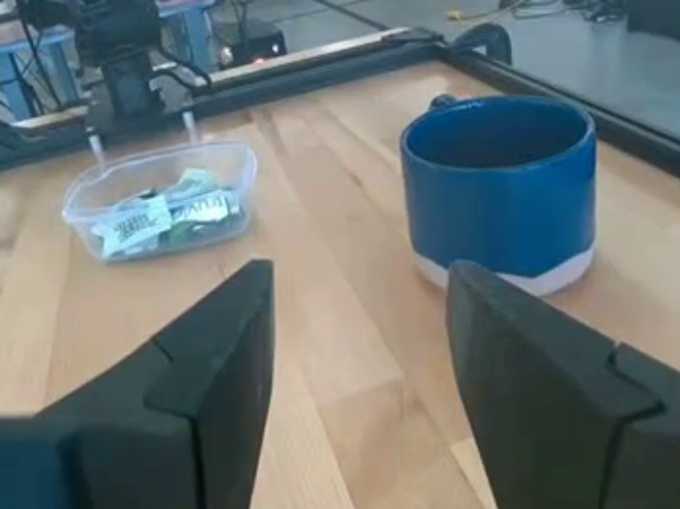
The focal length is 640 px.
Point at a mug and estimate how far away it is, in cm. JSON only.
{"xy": [498, 153], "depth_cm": 38.8}
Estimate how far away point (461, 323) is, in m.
0.095
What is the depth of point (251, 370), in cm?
8.1
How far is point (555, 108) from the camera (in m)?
0.355
